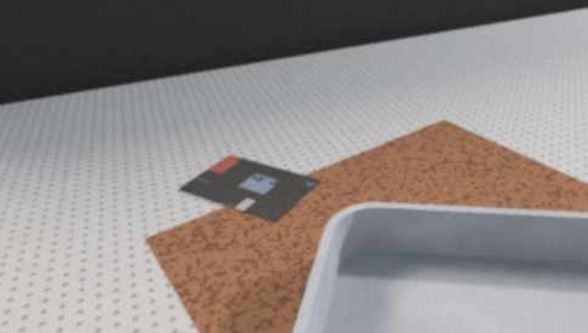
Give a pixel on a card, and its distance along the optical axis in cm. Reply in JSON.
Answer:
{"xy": [252, 187], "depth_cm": 32.1}

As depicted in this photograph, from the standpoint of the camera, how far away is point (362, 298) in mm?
216

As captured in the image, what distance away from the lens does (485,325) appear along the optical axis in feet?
0.627

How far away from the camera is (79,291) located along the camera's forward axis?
25.3 centimetres

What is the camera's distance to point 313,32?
586mm

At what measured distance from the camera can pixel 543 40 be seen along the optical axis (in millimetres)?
550

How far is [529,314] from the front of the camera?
0.631 ft

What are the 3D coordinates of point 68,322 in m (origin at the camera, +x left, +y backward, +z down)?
(0.109, -0.234, 0.078)

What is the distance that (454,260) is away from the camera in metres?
0.229

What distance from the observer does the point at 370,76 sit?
49.0 centimetres
